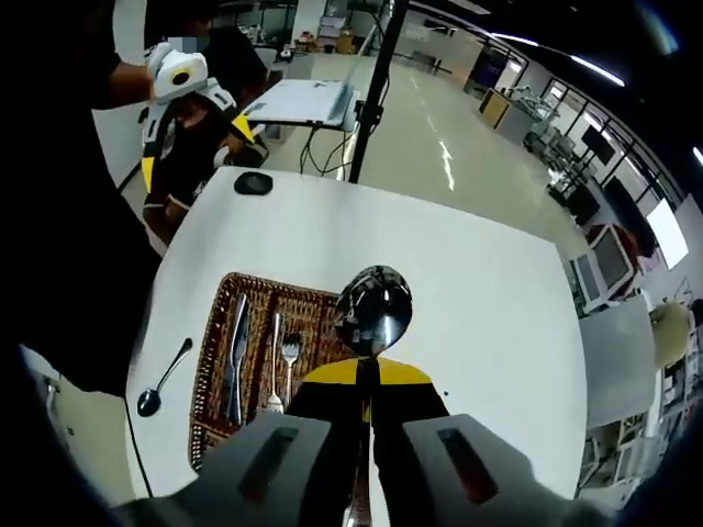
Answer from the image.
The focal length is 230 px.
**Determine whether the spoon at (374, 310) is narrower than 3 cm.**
No.

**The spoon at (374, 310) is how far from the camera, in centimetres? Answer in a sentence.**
From the lens, the spoon at (374, 310) is about 12 cm away.

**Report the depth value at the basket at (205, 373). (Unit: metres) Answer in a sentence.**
The basket at (205, 373) sits 0.26 m from the camera.

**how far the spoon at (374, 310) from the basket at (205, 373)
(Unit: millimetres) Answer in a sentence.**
A straight line from the spoon at (374, 310) to the basket at (205, 373) would be 325 mm long.

